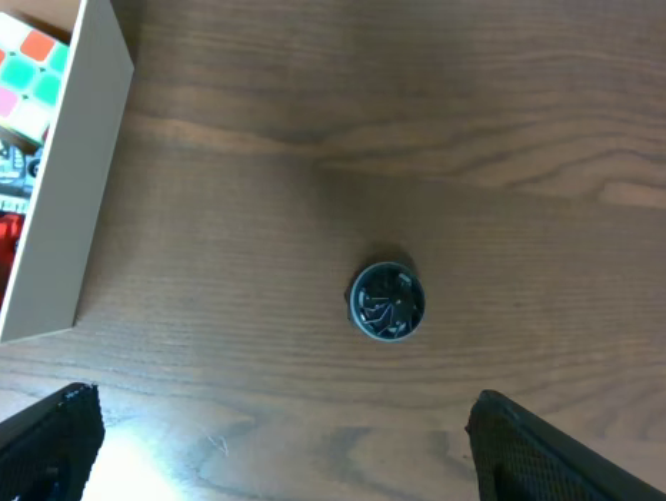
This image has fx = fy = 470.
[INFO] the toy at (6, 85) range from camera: 25.2 centimetres
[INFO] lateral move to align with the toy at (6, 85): left by 15.2 centimetres
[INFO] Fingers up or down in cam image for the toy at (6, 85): up
